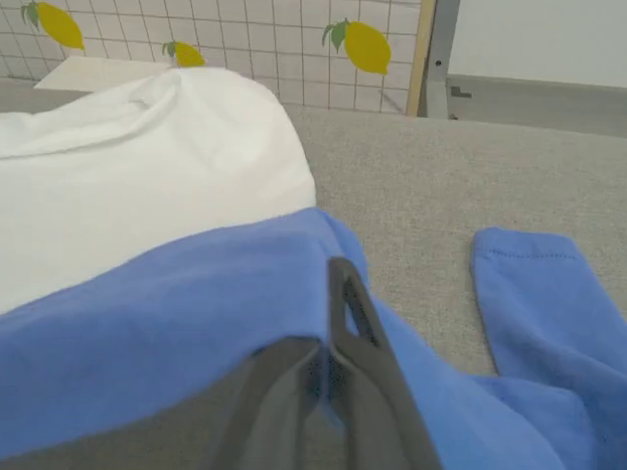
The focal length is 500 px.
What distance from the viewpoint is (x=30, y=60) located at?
1022mm

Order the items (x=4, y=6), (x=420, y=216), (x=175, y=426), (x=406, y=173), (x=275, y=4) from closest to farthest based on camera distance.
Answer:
(x=175, y=426), (x=420, y=216), (x=406, y=173), (x=275, y=4), (x=4, y=6)

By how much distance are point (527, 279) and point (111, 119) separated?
30.8 centimetres

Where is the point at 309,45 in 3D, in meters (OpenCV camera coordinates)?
(-0.007, -0.341, 0.885)

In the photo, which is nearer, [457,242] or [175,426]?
[175,426]

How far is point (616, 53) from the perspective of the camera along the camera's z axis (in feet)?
3.227

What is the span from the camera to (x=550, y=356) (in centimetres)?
23.3

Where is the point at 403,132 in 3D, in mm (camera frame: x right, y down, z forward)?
(72, -83, 401)

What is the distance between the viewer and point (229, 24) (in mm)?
886

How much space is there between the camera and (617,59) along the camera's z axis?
992mm

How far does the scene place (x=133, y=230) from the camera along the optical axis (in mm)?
298

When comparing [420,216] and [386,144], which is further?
[386,144]

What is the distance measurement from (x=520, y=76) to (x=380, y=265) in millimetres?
932

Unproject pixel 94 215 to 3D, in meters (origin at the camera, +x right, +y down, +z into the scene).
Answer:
(-0.136, -0.012, 0.304)

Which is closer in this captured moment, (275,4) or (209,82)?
(209,82)

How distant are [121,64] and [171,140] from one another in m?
0.725

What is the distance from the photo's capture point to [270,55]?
91.4 cm

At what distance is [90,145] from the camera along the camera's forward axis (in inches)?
13.76

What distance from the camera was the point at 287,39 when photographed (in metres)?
0.884

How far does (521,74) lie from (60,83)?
93.5 centimetres

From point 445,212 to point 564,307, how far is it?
9.4 centimetres

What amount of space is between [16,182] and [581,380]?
1.118ft

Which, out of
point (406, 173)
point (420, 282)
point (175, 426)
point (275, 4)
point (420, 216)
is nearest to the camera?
point (175, 426)
